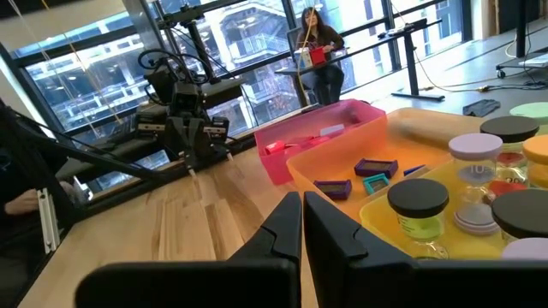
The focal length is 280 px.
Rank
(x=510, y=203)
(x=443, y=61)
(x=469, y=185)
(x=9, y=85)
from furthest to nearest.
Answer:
(x=443, y=61) → (x=9, y=85) → (x=469, y=185) → (x=510, y=203)

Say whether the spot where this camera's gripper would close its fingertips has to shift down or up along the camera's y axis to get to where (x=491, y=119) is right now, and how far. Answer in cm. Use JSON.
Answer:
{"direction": "up", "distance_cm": 5.6}

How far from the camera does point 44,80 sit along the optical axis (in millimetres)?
2719

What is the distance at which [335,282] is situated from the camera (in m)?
0.07

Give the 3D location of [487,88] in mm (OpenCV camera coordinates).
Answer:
(1977, -621, 2588)

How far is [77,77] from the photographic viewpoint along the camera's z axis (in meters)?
2.79

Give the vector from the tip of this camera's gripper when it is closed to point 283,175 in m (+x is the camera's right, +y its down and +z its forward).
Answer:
(-0.001, 0.023, 0.416)

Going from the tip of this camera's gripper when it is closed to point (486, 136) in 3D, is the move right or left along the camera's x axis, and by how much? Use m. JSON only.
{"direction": "right", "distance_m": 0.193}

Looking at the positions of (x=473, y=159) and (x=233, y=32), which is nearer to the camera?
(x=473, y=159)

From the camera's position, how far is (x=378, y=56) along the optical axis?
140.74 inches

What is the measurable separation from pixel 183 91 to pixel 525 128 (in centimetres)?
52.0

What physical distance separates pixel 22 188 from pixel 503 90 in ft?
10.73

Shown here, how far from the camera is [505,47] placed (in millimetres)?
3563

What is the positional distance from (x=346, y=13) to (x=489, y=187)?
3.65 meters

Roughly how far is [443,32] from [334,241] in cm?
484.5

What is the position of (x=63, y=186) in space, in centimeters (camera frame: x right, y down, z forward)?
(-56.1, 8.4, 71.2)

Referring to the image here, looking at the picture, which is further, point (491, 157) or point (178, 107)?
point (178, 107)

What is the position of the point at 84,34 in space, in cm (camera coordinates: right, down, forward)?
(-192.8, -118.3, 270.1)

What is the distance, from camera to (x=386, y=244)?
0.213 feet

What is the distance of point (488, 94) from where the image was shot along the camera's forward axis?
2.48 meters

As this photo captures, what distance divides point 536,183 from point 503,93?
2.84 meters

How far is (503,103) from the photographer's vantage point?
7.290ft

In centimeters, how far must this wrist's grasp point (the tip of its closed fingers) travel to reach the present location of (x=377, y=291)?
6.4

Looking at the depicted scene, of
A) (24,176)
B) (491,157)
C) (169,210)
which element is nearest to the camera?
(491,157)

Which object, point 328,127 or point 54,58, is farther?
point 54,58

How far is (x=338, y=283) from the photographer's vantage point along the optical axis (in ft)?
0.21

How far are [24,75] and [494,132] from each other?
3.66 meters
